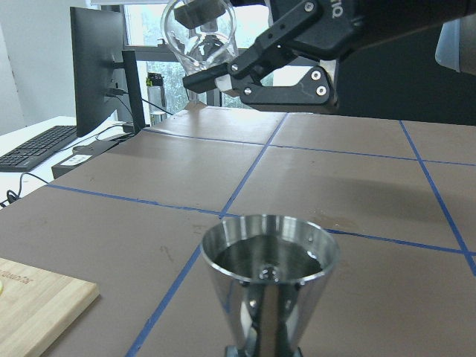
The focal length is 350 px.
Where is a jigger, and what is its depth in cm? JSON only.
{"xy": [271, 263], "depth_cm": 17.7}
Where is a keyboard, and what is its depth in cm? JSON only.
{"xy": [33, 152], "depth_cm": 114.4}
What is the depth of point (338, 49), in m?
0.212
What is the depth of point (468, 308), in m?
0.429
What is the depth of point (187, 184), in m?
0.742
